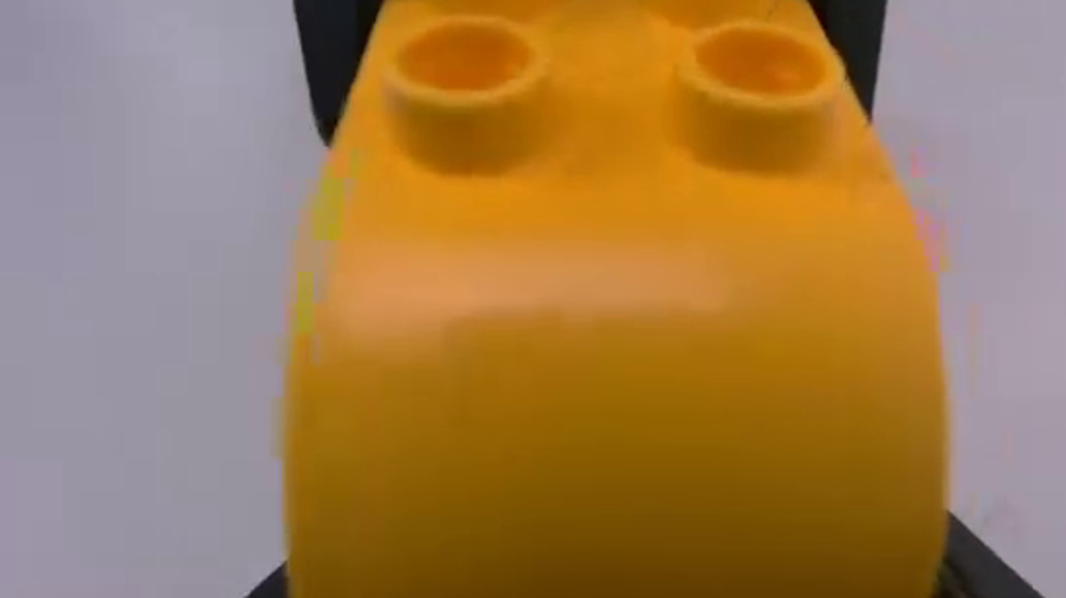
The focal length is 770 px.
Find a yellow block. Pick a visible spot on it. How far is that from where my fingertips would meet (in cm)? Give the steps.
Where the fingertips would meet: pixel (634, 530), depth ≈ 9.5 cm
Yellow block: pixel (615, 376), depth ≈ 5.2 cm
Ahead = object depth - fingertip depth = 5.2 - 9.5 = -4.3 cm
Right of the fingertips ≈ -0.2 cm
Down from the fingertips ≈ -2.6 cm
Total distance = sqrt(ahead^2 + right^2 + down^2) = sqrt((-4.3)^2 + (-0.2)^2 + (-2.6)^2) = 5.0 cm
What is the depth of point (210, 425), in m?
0.114
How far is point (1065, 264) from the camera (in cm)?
14.8
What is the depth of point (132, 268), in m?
0.134
